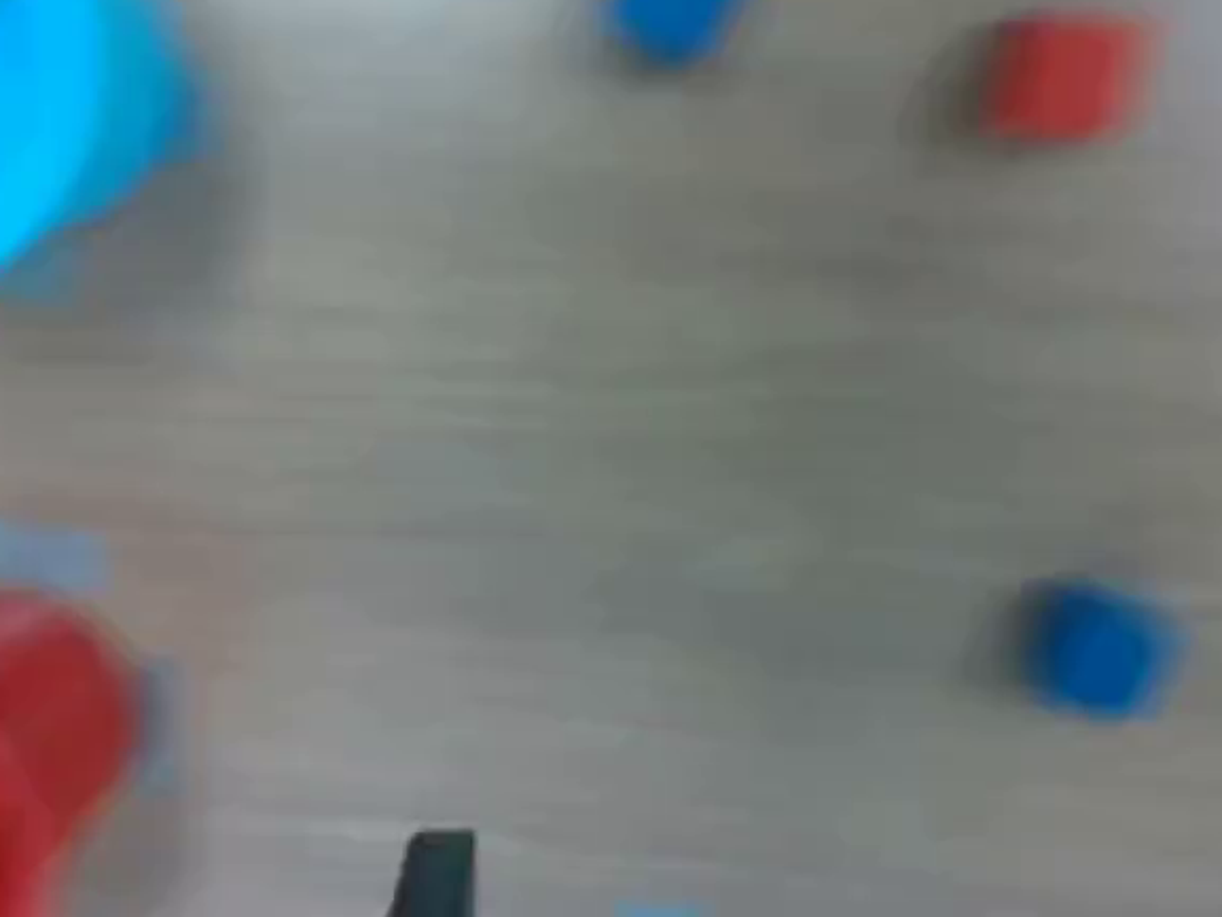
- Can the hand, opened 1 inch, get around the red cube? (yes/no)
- No.
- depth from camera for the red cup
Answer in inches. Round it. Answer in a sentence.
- The distance between the lens and the red cup is 13 inches.
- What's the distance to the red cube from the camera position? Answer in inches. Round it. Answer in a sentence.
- The distance from the camera to the red cube is 12 inches.
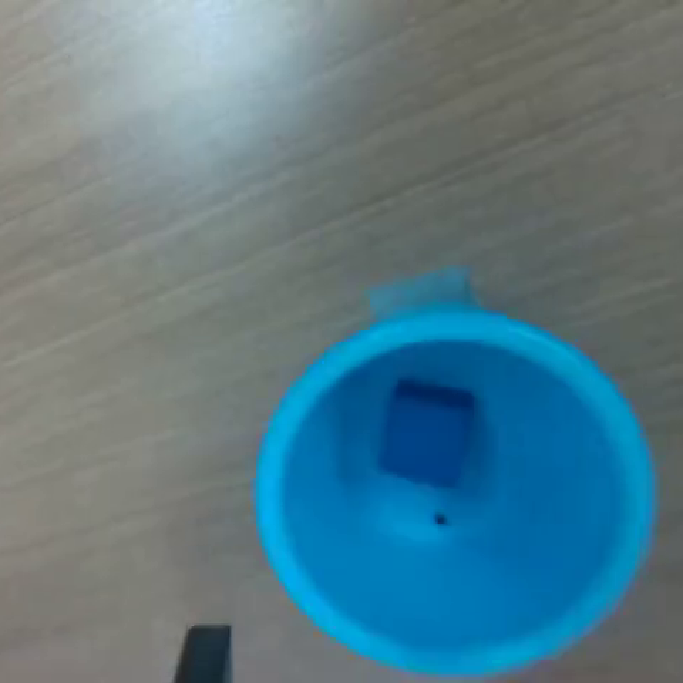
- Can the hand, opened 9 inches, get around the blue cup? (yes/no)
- Yes.
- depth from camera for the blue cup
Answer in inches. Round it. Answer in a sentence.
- The distance between the lens and the blue cup is 10 inches.
